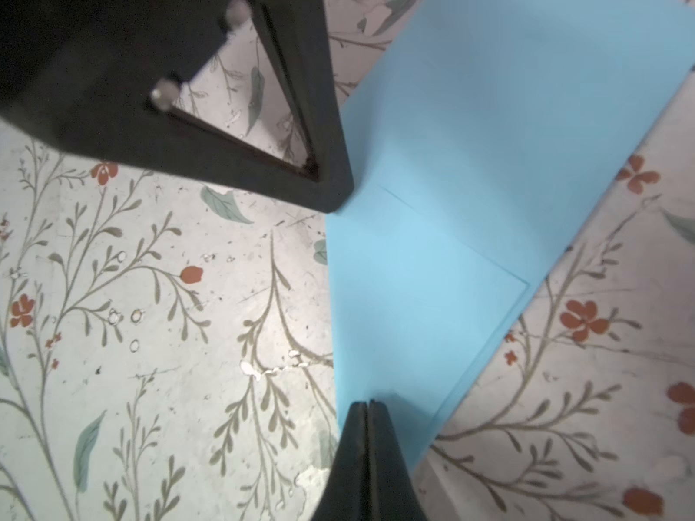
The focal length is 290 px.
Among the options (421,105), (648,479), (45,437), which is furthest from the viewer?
(45,437)

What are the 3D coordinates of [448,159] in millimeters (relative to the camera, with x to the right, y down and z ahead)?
(39, -36, 109)

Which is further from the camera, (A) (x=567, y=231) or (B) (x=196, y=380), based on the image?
(B) (x=196, y=380)

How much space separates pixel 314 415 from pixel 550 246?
0.323 ft

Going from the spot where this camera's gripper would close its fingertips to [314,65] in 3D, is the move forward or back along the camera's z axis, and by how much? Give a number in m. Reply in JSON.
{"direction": "back", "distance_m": 0.021}

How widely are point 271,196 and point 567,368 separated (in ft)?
0.34

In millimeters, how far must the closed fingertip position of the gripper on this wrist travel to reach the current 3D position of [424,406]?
19

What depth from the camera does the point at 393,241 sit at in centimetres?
10.9

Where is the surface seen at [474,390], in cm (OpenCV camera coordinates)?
(4.2, 4.0, 9.3)

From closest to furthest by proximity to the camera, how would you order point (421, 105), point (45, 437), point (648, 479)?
point (648, 479)
point (421, 105)
point (45, 437)

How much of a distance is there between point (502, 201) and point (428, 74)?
0.196 ft

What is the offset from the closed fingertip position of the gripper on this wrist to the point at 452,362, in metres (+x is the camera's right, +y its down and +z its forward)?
(0.029, -0.016, 0.000)

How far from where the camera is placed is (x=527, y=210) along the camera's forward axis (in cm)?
9.7

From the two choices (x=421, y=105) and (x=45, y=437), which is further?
(x=45, y=437)

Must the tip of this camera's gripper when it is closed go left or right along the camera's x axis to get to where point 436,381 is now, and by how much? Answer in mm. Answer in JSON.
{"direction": "right", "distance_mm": 23}

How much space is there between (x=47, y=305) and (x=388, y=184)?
171mm

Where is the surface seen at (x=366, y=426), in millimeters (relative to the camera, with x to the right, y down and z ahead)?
(6, 43, 82)

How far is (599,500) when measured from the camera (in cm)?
7.8

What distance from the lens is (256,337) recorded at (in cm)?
11.8

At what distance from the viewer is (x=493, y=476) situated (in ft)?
0.29

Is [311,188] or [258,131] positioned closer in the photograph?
[311,188]

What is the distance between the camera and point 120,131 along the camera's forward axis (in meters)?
0.06

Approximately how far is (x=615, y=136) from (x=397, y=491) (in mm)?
123

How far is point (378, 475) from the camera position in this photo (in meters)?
0.07

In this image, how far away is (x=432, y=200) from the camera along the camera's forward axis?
10.7 cm

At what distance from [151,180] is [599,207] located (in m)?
0.19

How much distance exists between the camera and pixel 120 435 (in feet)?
0.42
